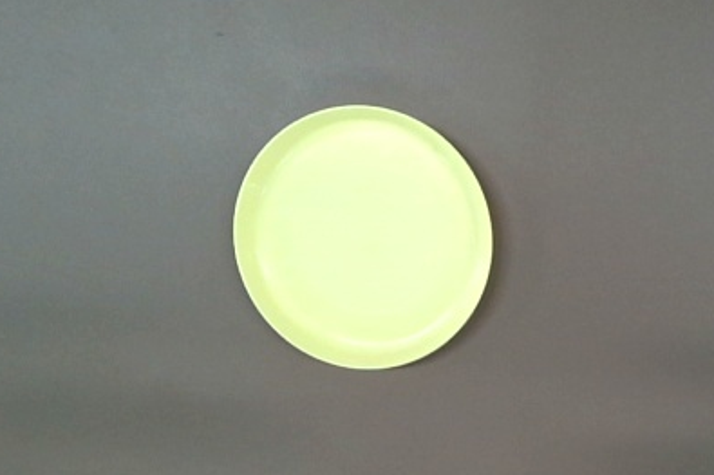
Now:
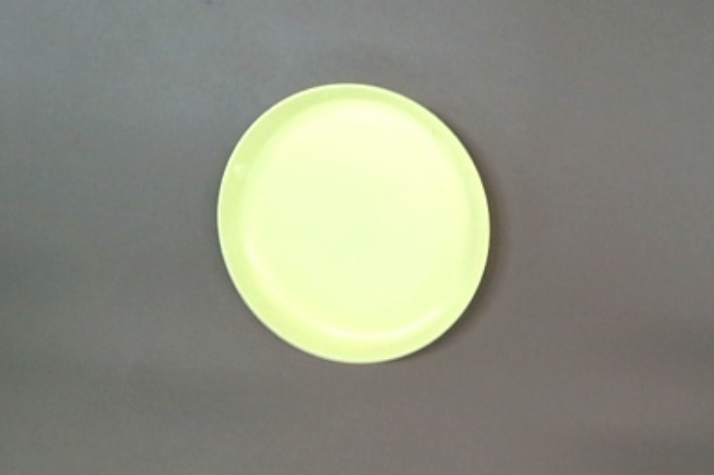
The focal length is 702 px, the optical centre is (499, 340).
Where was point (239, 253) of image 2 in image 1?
[254, 268]
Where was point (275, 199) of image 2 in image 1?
[287, 216]
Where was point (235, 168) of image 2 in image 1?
[249, 188]
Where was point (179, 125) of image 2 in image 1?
[195, 149]
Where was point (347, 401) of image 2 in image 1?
[360, 407]
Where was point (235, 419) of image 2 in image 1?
[253, 428]
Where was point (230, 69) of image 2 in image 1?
[242, 95]
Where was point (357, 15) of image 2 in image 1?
[360, 40]
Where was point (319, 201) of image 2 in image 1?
[328, 216]
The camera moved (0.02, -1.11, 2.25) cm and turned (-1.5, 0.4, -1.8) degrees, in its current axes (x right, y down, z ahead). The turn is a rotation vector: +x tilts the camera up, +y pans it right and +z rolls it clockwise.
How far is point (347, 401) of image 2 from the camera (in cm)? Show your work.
Match in image 1: (360, 407)
Lens distortion: small
With the camera's turn undone = (360, 407) rotated by (1.5, -0.4, 1.8) degrees = (353, 384)
Disparity in y = 384 − 401 = -17 px
Pixels from centre = 384 − 340 = 44 px
Depth = (focal length × move down − pixels from centre × move ahead) ÷ disparity = (702 × (-1.11) − 44 × 2.25) ÷ (-17) = (-779.22 − 99) ÷ (-17) = -878.22 ÷ (-17) = 51.7 cm
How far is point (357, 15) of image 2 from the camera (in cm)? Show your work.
Match in image 1: (360, 40)
Lens distortion: small
With the camera's turn undone = (360, 40) rotated by (1.5, -0.4, 1.8) degrees = (363, 13)
Disparity in x = 363 − 357 = 6 px, too small to triangulate
Estimated depth ≈ 45.0 cm
